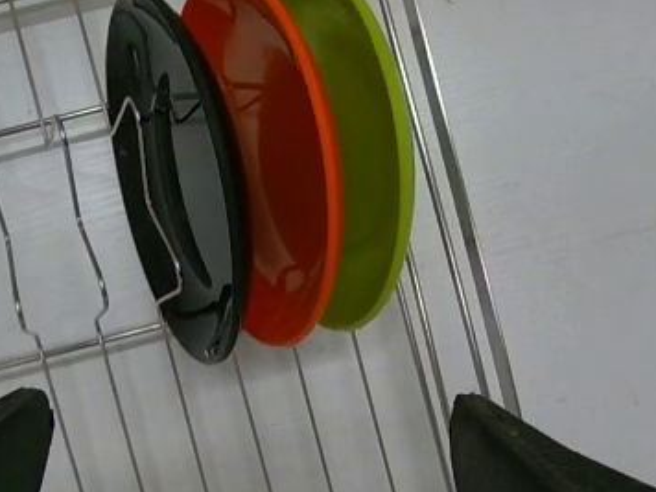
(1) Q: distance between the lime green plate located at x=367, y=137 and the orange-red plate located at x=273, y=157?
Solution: Roughly 4.0 centimeters.
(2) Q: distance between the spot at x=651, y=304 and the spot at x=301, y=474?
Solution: Roughly 20.9 centimeters.
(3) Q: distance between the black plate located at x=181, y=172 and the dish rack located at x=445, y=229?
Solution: Roughly 16.5 centimeters.
